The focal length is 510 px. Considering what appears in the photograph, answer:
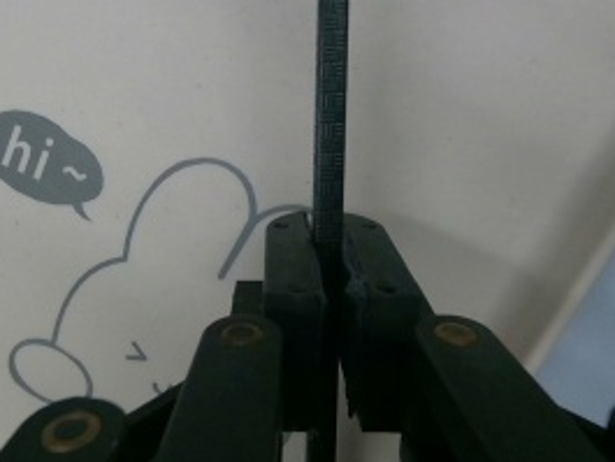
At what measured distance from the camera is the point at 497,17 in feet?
0.35

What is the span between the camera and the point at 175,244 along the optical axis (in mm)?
114

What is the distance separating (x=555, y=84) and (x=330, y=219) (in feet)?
0.20

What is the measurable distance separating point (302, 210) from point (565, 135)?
0.187ft

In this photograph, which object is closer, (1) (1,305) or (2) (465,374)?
(2) (465,374)

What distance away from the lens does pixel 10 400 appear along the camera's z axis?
118mm

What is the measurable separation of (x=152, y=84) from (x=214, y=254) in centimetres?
4.1

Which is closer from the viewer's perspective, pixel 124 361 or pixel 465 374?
pixel 465 374

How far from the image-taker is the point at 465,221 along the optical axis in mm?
110

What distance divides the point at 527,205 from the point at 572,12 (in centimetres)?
4.1

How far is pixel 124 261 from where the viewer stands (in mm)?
115

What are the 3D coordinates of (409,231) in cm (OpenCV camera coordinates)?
(2.2, 0.0, 11.1)

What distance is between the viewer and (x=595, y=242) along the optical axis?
0.361 ft

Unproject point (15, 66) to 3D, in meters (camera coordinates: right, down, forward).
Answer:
(-0.069, -0.039, 0.114)

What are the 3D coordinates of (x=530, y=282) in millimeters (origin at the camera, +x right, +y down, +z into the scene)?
(47, 11, 110)

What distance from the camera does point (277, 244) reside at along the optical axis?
0.09m

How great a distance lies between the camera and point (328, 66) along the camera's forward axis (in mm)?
82

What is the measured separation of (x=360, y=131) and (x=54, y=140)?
7.1 centimetres

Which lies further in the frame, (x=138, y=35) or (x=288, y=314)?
(x=138, y=35)

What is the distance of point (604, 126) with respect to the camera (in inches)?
4.23
